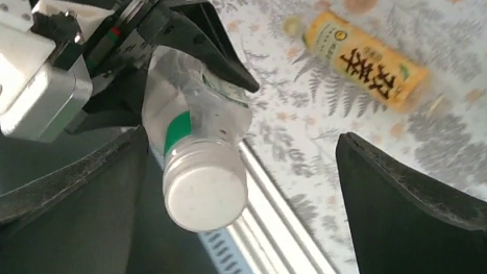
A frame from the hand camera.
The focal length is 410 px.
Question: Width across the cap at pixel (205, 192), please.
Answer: 3.8 cm

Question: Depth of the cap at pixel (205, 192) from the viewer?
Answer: 18.6 cm

